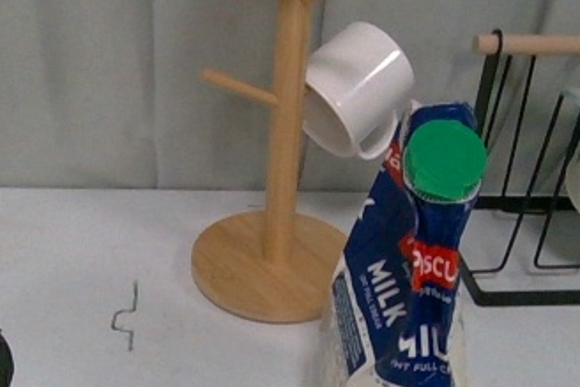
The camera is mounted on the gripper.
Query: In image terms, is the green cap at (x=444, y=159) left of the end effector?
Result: No.
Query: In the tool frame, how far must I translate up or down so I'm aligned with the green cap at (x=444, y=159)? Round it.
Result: 0.06 metres down.
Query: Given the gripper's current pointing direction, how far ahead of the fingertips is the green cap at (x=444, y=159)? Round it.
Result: About 0.16 metres.
